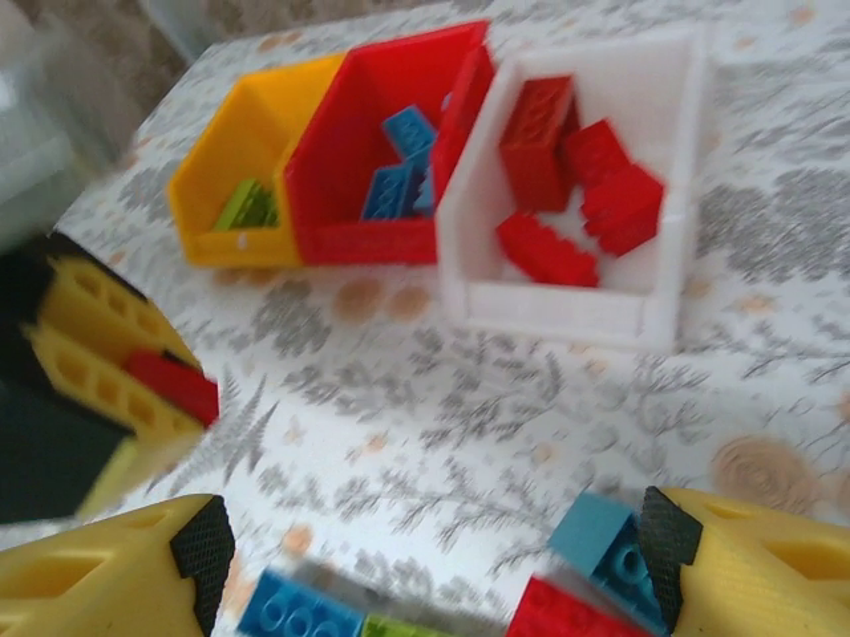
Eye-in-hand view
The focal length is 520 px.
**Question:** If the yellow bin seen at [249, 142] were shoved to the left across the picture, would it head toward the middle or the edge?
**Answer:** the edge

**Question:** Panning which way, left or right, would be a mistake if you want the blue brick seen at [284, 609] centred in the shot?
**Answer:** right

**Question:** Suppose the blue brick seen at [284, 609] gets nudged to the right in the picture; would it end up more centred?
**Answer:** yes

